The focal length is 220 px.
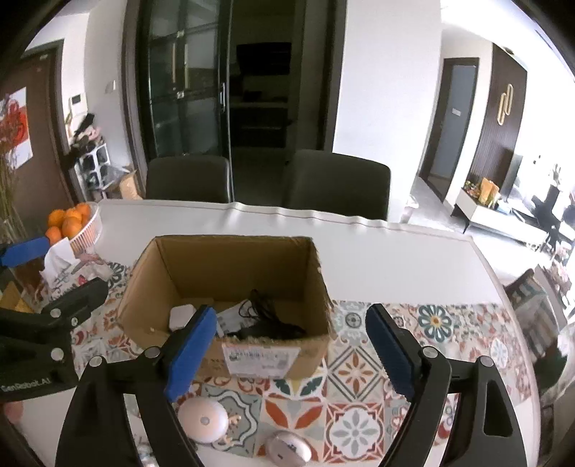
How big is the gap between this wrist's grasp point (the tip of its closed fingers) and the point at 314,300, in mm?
156

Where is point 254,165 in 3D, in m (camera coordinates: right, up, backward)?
(-0.474, 1.075, -2.732)

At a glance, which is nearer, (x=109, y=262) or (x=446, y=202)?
(x=109, y=262)

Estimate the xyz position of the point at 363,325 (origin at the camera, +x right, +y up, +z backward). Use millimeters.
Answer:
(132, -141, -368)

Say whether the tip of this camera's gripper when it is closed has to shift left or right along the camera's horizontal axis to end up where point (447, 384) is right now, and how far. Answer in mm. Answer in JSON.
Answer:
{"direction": "right", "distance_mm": 52}

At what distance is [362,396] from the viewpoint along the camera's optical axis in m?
0.27

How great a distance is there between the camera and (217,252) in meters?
0.30

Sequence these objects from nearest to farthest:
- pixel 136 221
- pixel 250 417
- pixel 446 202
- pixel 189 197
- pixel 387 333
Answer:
pixel 387 333
pixel 250 417
pixel 136 221
pixel 189 197
pixel 446 202

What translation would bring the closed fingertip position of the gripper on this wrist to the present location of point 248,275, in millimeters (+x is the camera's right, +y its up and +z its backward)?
(-66, -7, -205)

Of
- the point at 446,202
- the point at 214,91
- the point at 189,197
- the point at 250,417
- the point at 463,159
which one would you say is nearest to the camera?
the point at 250,417

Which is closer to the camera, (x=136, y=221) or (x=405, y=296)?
(x=405, y=296)

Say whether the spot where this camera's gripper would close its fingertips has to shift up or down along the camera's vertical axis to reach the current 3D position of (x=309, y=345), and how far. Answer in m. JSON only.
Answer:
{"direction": "down", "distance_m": 0.055}

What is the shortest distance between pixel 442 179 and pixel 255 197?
301.1 cm

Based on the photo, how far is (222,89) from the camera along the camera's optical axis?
1.15 metres

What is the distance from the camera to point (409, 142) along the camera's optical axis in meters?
1.18

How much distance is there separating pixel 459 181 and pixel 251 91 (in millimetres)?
2966

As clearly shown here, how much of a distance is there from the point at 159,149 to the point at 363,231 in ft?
5.73

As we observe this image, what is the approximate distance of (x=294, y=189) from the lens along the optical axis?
0.79 m

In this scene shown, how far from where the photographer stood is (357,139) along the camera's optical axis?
1223 millimetres

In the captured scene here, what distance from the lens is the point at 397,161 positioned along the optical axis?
1.28 metres

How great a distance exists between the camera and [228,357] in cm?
20.9

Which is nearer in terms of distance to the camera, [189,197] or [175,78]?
[189,197]

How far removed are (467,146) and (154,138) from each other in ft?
10.72

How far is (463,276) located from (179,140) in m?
1.89

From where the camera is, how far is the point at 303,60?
107.8 cm

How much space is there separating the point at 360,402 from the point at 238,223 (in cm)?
49.6

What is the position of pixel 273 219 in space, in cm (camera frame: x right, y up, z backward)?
(-4.6, 7.5, -59.6)
